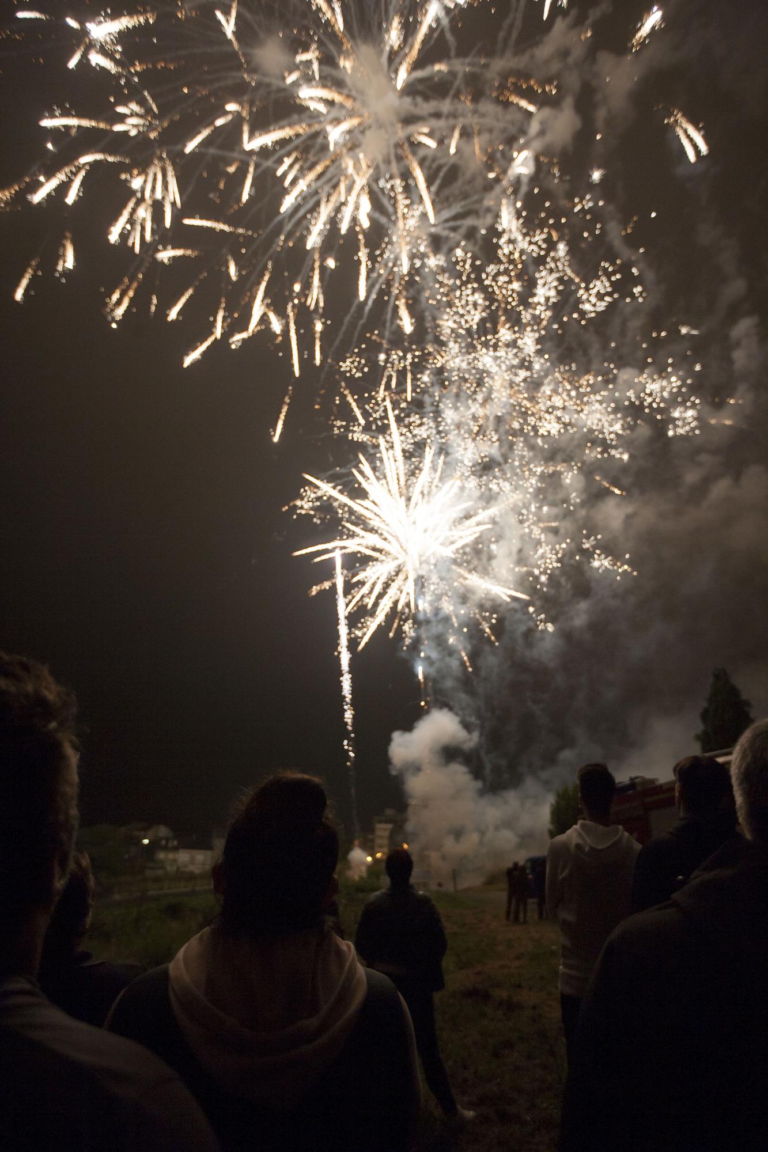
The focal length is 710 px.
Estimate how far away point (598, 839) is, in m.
2.730
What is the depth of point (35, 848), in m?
1.058
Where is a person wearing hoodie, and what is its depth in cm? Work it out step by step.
Pixel: (588, 888)
Edge pixels: (567, 1056), (602, 764)
Size in the image = sqrt((602 - 567)^2 + (1056 - 764)^2) = 294 px
Actual size: about 112.0 cm
Depth = focal length * actual size / size in the image = 710 * 112.0 / 294 = 270.5 cm
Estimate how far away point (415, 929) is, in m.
3.098
